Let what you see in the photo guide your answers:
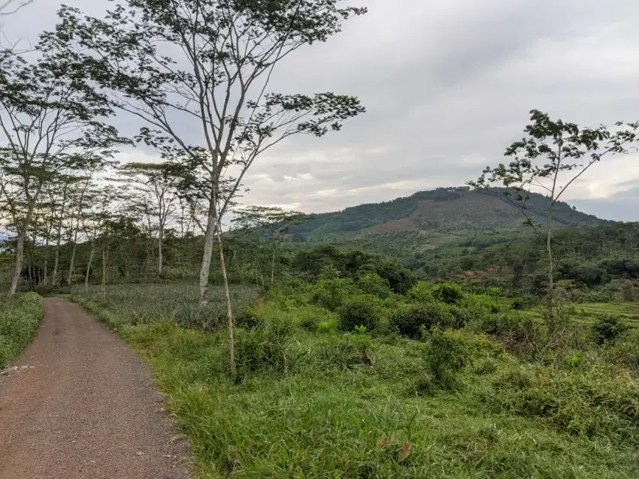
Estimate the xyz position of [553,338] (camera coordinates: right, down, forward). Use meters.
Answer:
(5.95, 2.53, 9.31)

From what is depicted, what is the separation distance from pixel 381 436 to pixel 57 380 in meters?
5.84

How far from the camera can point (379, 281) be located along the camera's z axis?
26.5 m

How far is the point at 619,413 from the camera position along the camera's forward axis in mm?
4758

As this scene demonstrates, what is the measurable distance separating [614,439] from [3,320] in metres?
12.9

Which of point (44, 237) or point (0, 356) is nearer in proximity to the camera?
point (0, 356)

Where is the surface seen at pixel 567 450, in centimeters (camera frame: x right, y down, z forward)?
(266, 226, 394)

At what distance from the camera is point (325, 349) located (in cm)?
773

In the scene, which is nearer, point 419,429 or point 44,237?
point 419,429

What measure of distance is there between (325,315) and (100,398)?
1079 cm

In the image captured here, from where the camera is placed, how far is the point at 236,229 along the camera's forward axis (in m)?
28.7

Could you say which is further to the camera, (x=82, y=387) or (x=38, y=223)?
(x=38, y=223)

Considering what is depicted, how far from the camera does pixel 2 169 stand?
1686cm

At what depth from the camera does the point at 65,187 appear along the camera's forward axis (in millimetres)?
23281

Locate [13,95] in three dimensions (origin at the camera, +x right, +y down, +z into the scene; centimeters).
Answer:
(-1134, -533, 1358)

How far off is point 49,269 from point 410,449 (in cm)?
4768

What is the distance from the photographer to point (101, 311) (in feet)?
47.6

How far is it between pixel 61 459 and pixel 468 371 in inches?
261

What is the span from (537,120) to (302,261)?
1224 inches

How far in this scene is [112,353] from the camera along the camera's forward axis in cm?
833

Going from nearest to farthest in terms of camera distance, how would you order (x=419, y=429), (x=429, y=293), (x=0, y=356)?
1. (x=419, y=429)
2. (x=0, y=356)
3. (x=429, y=293)

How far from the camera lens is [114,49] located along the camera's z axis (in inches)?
417

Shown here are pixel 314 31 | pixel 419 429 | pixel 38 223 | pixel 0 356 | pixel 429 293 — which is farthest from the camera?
pixel 38 223
